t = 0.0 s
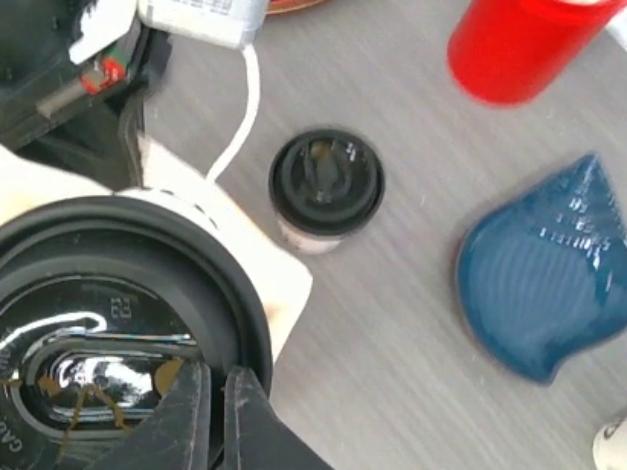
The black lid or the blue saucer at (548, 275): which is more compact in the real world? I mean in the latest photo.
black lid

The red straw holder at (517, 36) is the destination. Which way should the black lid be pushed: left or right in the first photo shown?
right

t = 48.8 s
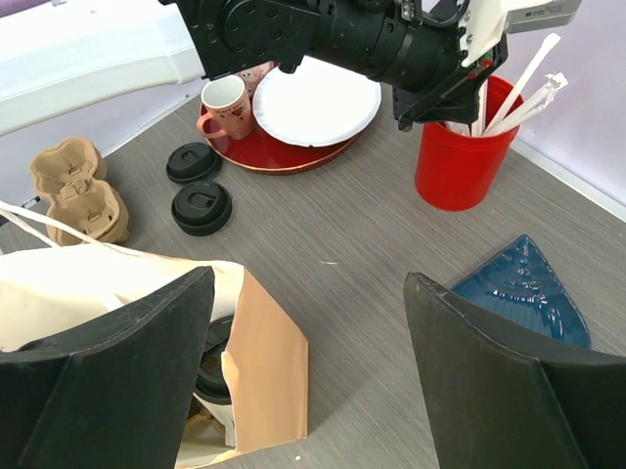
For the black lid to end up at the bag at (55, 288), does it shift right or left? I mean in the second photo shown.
left

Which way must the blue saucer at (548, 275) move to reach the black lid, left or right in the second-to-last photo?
left

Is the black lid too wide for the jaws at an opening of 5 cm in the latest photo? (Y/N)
Y.

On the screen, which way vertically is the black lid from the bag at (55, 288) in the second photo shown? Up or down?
up

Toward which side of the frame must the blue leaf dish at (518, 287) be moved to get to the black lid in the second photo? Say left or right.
left

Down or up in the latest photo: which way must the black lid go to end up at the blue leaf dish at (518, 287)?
down

